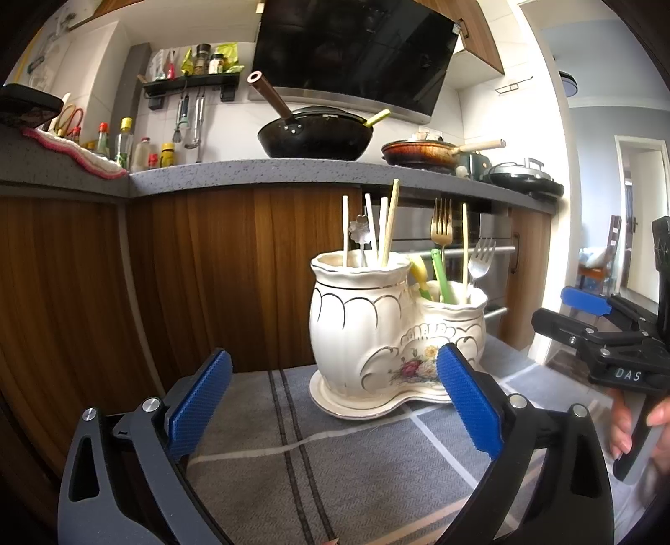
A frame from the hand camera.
The distance between the camera and the small flower-headed spoon at (362, 233) comes out to 25.1 cm.
The distance between the camera and the taller pot at (358, 310) comes out to 18.6 cm.
The distance between the camera and the surface at (401, 112) comes out to 102.7 cm.
The distance between the camera and the surface at (469, 225) comes out to 64.4 cm.
The distance between the camera and the surface at (275, 210) comes out to 44.8 cm.
The distance between the camera and the surface at (168, 359) comes out to 42.2 cm.
